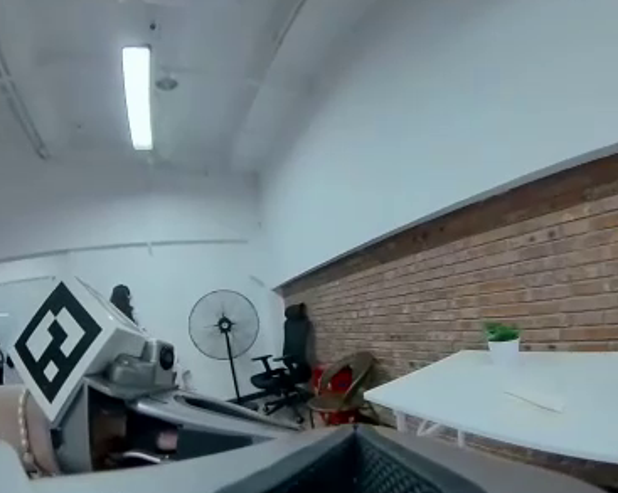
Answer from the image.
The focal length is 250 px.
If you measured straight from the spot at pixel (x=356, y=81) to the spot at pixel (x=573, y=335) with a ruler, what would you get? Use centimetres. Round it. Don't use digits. Two hundred eleven centimetres.
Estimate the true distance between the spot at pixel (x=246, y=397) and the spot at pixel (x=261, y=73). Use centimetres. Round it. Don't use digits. Three hundred sixty-two centimetres.
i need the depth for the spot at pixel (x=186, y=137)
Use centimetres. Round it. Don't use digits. Three hundred fifteen centimetres.
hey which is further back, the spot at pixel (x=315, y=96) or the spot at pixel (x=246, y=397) The spot at pixel (x=246, y=397).
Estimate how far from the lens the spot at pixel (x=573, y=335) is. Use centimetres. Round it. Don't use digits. Sixty-three centimetres.
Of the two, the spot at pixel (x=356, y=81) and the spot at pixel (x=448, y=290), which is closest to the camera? The spot at pixel (x=448, y=290).
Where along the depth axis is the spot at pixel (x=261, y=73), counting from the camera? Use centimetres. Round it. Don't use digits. Two hundred thirty-four centimetres.
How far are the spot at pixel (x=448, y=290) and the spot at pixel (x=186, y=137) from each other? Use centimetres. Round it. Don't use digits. Three hundred forty-three centimetres.
